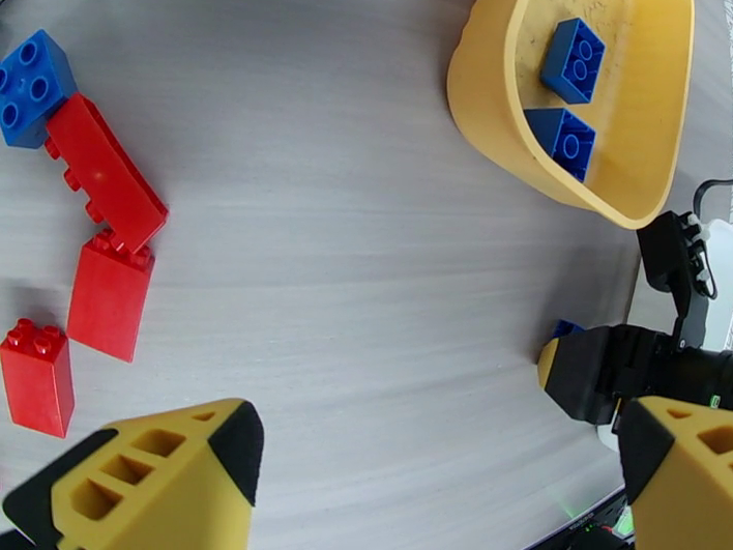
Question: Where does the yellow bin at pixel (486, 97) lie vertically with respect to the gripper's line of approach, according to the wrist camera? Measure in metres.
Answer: Up 0.05 m

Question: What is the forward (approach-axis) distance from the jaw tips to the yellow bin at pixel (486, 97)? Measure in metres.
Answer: Roughly 0.14 m

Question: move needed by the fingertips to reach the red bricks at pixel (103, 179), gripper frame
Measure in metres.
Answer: Left 0.12 m, then up 0.05 m, then forward 0.06 m

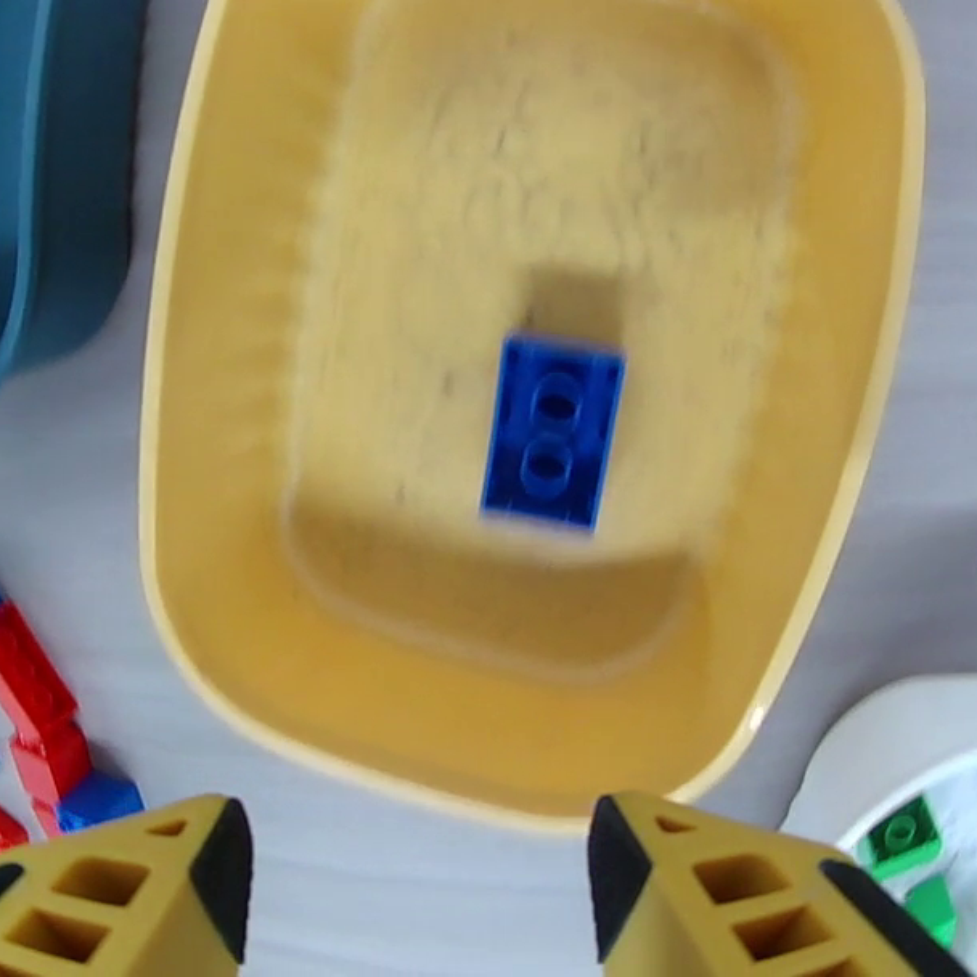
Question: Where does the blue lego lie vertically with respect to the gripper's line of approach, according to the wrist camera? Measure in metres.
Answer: Up 0.02 m

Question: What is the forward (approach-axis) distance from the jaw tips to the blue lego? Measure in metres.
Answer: Roughly 0.10 m

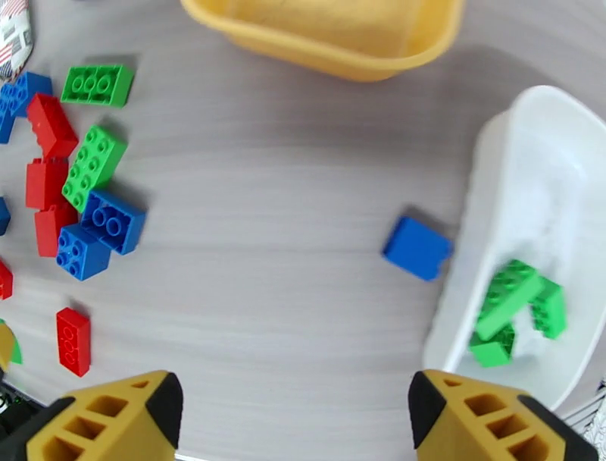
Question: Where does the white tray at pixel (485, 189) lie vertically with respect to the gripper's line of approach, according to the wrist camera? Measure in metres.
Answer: Up 0.03 m

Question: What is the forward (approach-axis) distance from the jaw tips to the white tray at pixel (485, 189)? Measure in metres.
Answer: Roughly 0.11 m

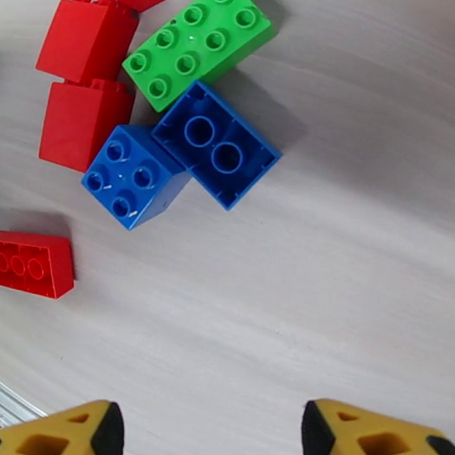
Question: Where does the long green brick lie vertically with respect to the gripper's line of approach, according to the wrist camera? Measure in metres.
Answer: Up 0.10 m

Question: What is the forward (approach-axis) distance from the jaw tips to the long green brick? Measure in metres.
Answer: Roughly 0.10 m

